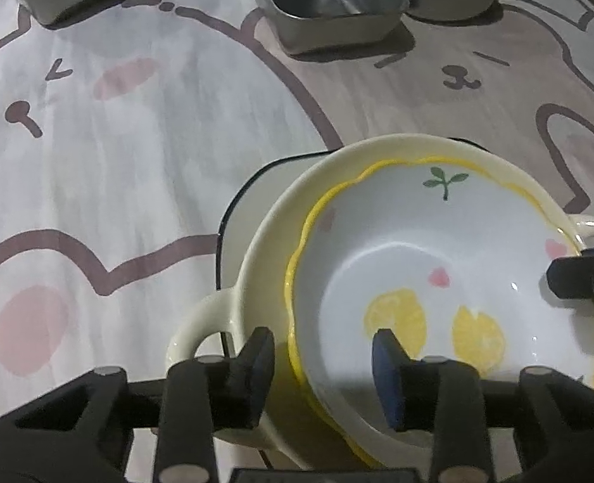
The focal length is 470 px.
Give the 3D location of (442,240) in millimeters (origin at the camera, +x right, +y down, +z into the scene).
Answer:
(69, 0, 215)

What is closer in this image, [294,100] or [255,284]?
[255,284]

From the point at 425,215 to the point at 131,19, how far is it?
0.275m

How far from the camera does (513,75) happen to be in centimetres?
36.1

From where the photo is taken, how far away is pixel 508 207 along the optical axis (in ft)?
0.685

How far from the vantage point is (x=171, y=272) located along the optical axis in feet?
0.792

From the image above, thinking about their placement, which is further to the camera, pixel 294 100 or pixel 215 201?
pixel 294 100

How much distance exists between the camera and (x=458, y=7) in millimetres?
359

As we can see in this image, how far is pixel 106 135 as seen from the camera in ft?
0.900

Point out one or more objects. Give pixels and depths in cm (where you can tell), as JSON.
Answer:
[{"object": "worktop", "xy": [70, 160], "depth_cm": 26.3}, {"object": "painted bowl", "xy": [451, 269], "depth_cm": 21.3}, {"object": "cream two-handled bowl", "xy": [256, 249]}]

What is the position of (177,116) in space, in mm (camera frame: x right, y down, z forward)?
(-77, -79, 288)

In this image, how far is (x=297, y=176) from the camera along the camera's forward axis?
22.6 cm

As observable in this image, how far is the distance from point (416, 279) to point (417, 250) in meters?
0.015

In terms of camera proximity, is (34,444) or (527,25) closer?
(34,444)

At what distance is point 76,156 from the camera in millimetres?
265

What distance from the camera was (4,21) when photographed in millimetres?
314

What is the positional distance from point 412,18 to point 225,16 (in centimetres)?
16.4

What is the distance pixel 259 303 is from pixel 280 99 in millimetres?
181
